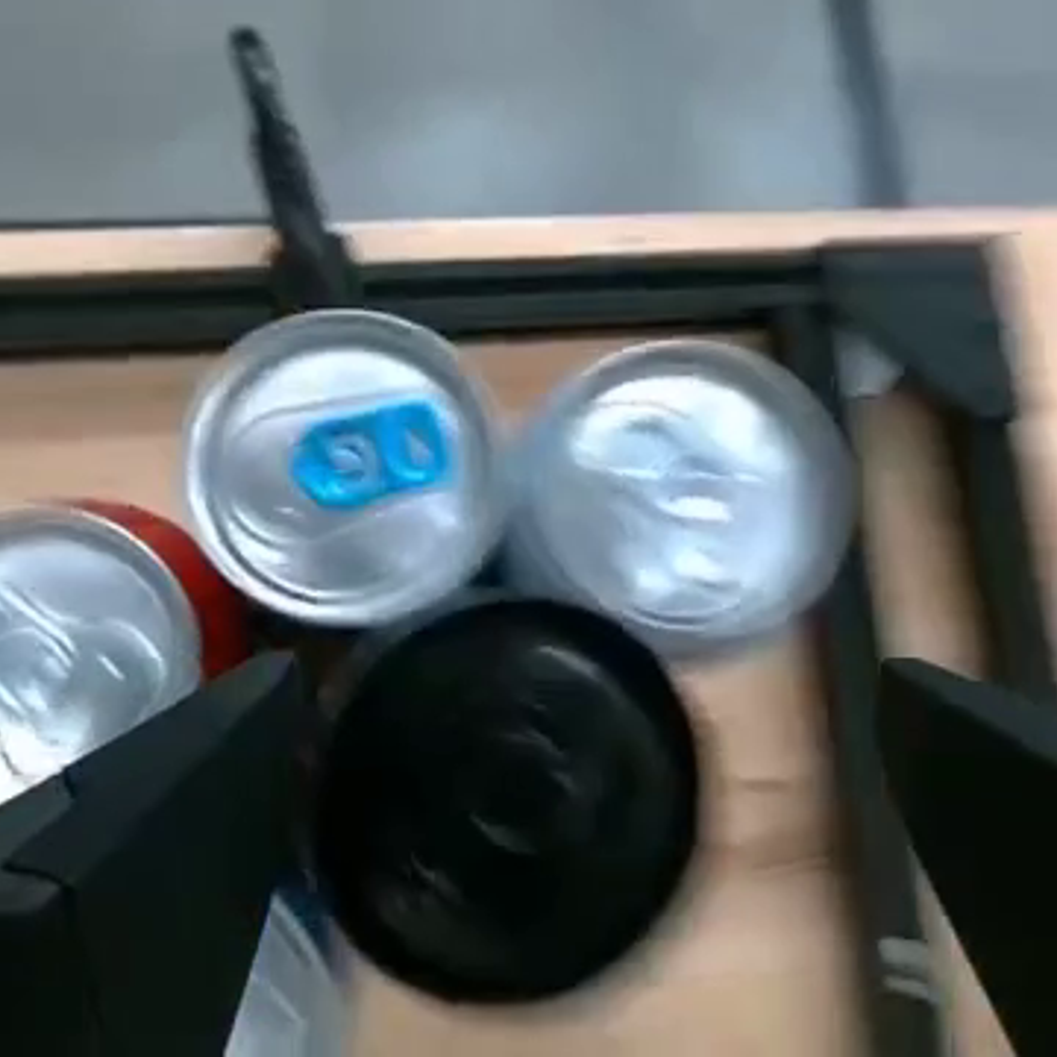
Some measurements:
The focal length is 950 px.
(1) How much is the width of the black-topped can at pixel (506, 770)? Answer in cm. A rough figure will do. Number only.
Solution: 5
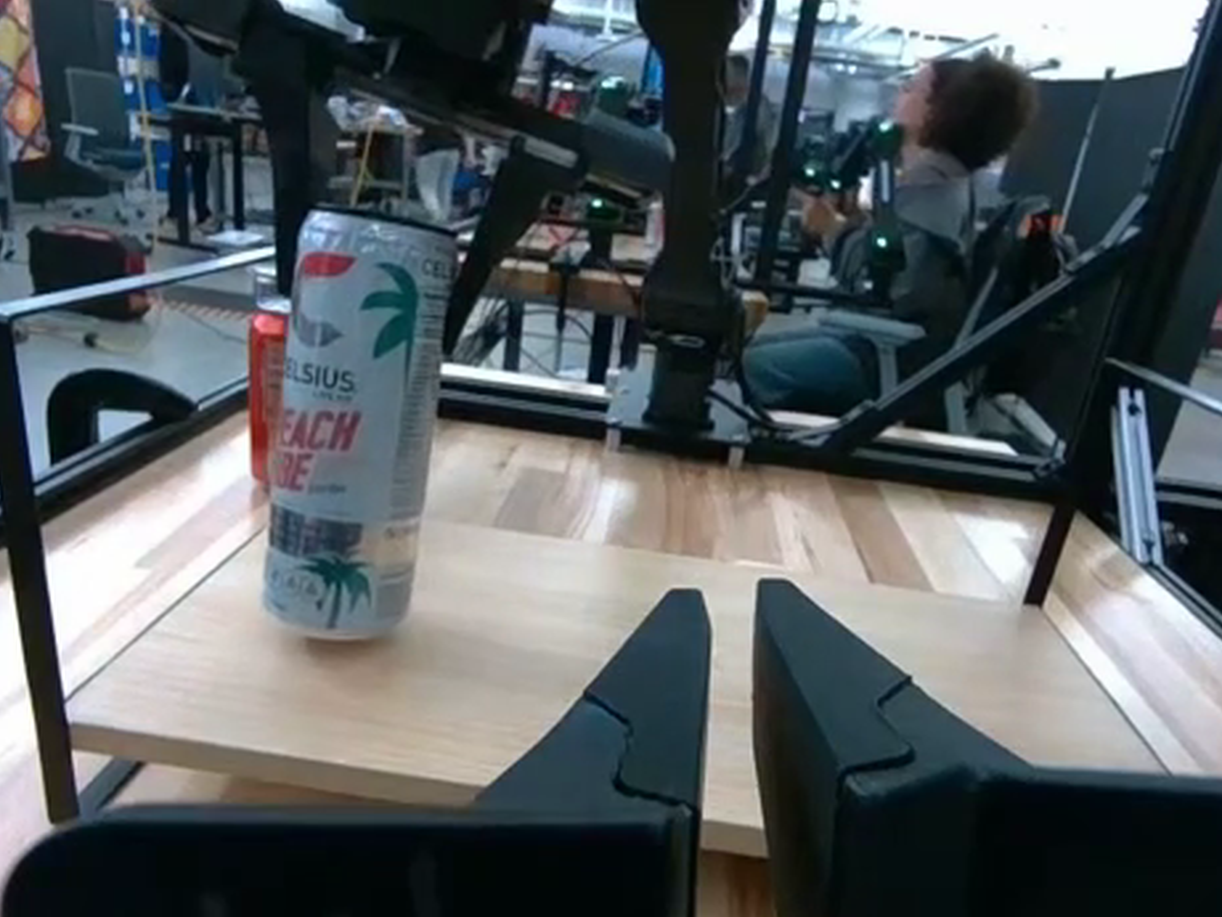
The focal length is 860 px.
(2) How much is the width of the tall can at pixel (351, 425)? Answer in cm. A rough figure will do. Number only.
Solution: 6
